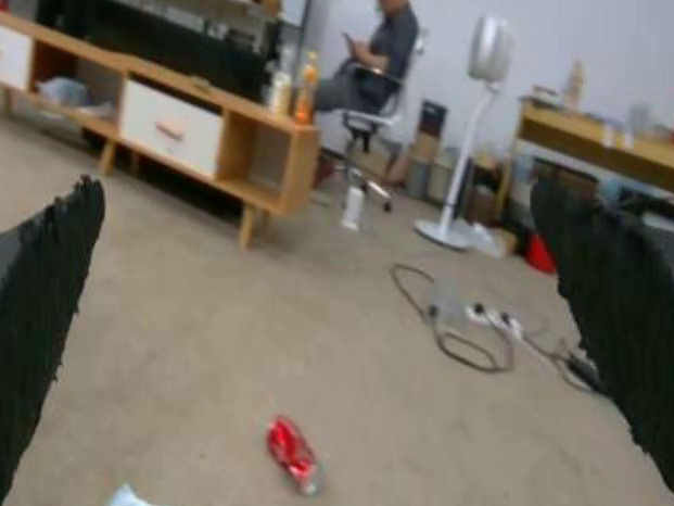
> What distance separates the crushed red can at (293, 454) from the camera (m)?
0.999m
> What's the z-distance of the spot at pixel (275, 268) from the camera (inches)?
75.7in
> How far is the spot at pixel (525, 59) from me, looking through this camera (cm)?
436.0cm
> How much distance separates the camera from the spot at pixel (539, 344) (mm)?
2200mm
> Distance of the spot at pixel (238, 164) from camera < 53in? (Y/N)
N
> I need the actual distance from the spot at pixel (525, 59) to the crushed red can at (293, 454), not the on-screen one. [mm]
4000mm
